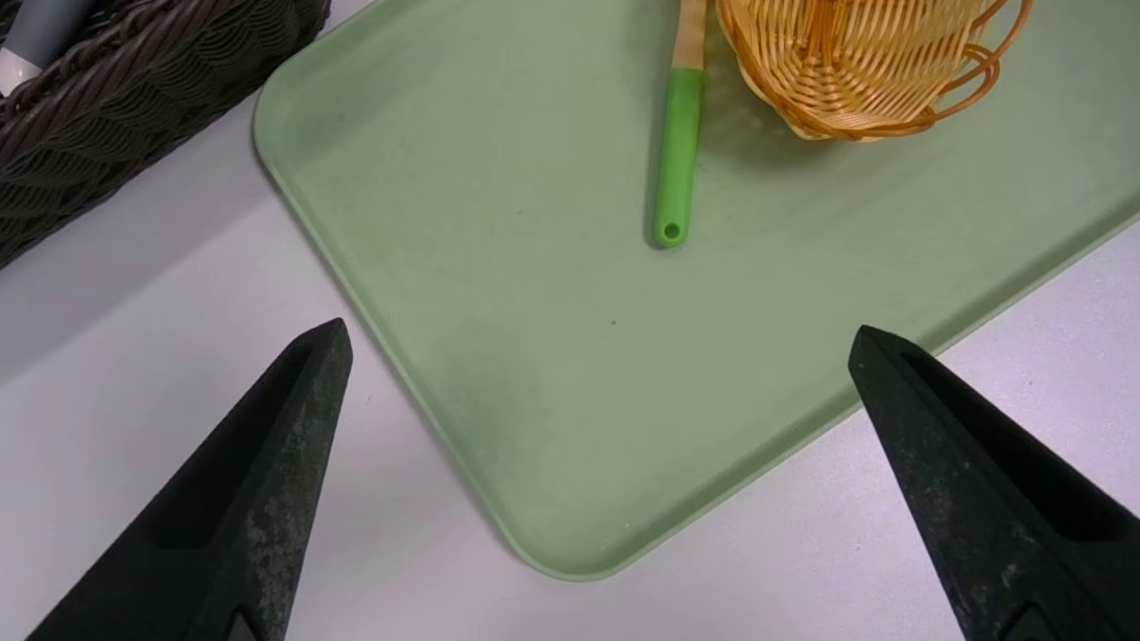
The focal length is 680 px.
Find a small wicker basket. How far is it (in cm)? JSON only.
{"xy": [860, 52], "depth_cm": 27.7}
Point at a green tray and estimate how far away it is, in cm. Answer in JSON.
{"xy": [618, 368], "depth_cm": 29.3}
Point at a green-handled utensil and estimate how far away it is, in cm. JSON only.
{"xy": [688, 52], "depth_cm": 28.8}
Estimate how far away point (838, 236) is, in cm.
29.1
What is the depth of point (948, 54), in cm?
25.6
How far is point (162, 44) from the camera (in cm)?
21.9
